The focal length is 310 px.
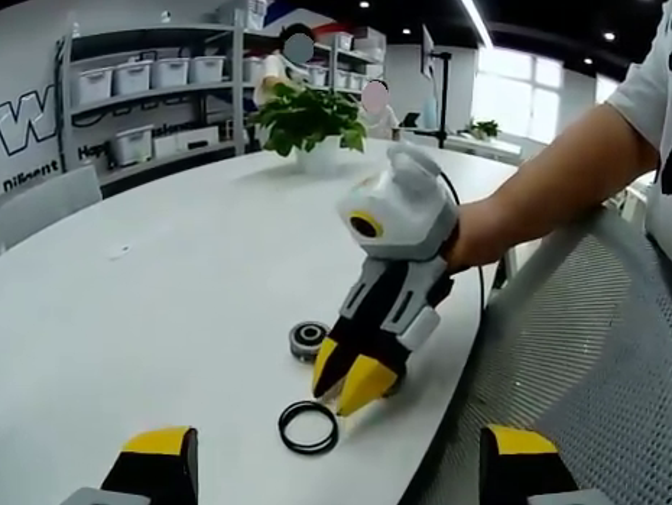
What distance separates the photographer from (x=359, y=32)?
12.836ft

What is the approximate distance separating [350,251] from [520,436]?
0.416 m

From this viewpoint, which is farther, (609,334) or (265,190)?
(265,190)

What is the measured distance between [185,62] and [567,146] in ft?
8.412

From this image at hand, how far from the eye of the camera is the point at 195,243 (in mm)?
514

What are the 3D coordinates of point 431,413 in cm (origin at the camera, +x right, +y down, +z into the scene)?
(8.0, 13.4, 22.4)

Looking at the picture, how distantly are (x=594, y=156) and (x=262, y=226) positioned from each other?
1.776 feet

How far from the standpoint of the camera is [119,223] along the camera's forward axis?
2.142 feet

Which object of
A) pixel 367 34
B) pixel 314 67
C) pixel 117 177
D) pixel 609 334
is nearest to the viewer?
pixel 609 334

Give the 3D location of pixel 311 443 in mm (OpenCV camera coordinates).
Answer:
(-21, 144, 201)

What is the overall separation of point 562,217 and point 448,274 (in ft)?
0.493

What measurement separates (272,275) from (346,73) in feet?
13.699

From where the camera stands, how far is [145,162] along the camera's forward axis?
197.9 centimetres

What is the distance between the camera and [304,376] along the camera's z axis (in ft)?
0.858

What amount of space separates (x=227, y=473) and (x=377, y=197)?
230 millimetres

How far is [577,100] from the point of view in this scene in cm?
356.3

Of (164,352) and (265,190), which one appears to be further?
(265,190)

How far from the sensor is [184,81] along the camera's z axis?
193.5cm

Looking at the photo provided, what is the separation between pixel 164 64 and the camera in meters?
1.704

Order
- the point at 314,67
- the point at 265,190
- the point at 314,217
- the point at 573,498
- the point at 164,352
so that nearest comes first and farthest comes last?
the point at 573,498, the point at 164,352, the point at 314,217, the point at 265,190, the point at 314,67

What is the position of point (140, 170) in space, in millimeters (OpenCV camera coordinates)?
(-1498, -680, 1962)

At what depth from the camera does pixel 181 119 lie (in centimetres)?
258.1

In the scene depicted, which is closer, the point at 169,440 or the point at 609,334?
the point at 169,440
